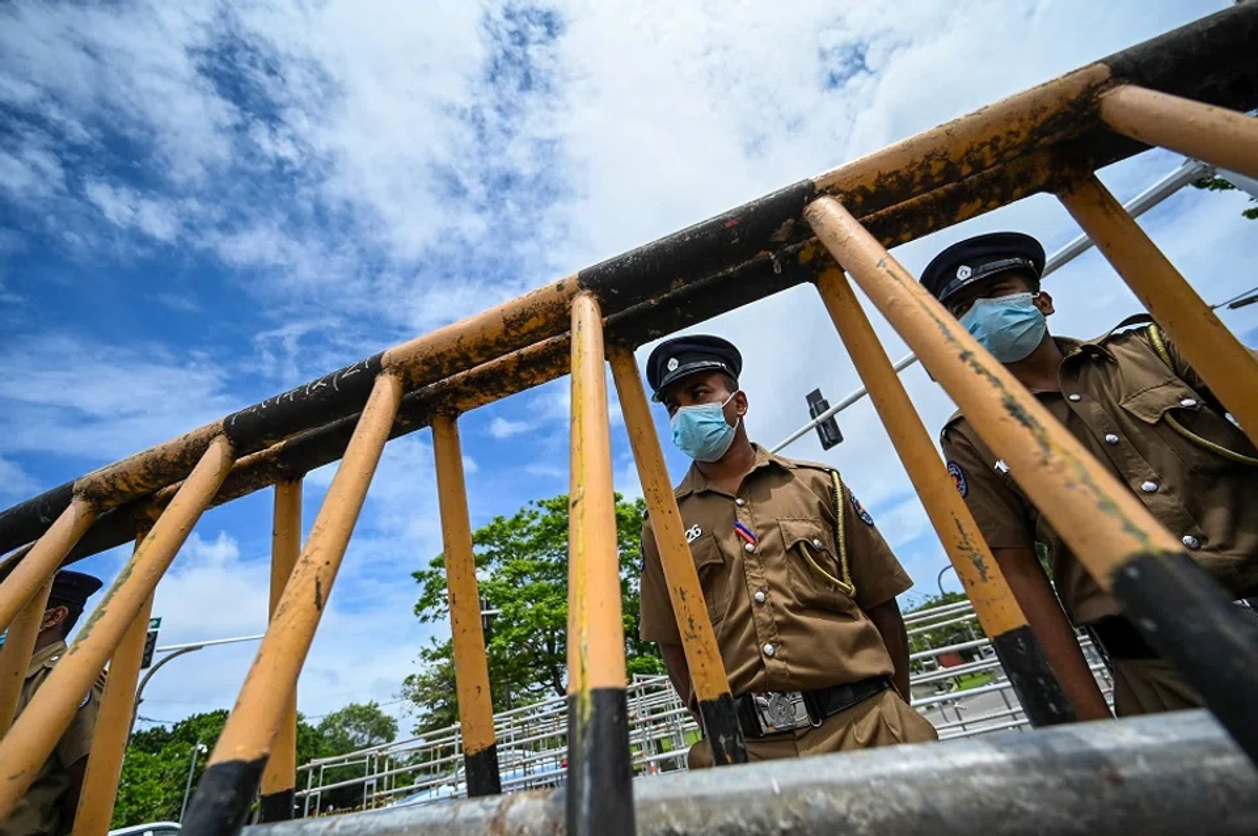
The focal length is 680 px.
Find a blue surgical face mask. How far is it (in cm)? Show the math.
Position in the image: (1007, 325)
Endpoints: (961, 317), (1045, 332)
Size in pixels = √((1045 − 961)² + (332 − 317)²) = 85 px
True size ≈ 16.8 cm
Depth = focal length × true size / size in pixels = 680 × 16.8 / 85 = 134.4 cm
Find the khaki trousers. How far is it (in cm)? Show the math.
Position in the image: (839, 731)
Endpoints: (687, 760), (925, 718)
Size in pixels = √((925 − 687)² + (760 − 718)²) = 242 px
True size ≈ 42.9 cm
Depth = focal length × true size / size in pixels = 680 × 42.9 / 242 = 120.5 cm
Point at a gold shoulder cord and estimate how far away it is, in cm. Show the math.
Position in the image: (839, 543)
Endpoints: (834, 471), (844, 594)
Size in pixels = √((844 − 834)² + (594 − 471)²) = 123 px
True size ≈ 24.9 cm
Depth = focal length × true size / size in pixels = 680 × 24.9 / 123 = 137.7 cm
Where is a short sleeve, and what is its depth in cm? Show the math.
Position in the image: (870, 557)
Endpoints: (844, 482), (886, 602)
Size in pixels = √((886 − 844)² + (602 − 482)²) = 127 px
True size ≈ 27.1 cm
Depth = focal length × true size / size in pixels = 680 × 27.1 / 127 = 145.1 cm
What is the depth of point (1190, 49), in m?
0.85
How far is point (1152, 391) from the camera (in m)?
1.22
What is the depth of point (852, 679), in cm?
122.6
